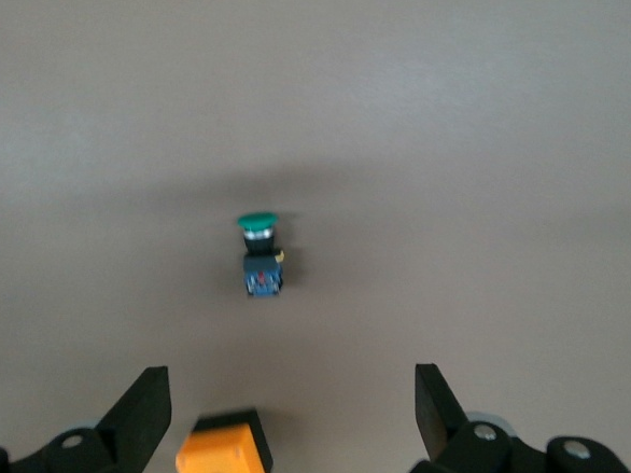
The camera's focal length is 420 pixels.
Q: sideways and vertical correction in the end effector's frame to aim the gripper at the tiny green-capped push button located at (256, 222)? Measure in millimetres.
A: Left: 48 mm / up: 29 mm.
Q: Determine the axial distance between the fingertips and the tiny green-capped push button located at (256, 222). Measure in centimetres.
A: 24.5 cm.
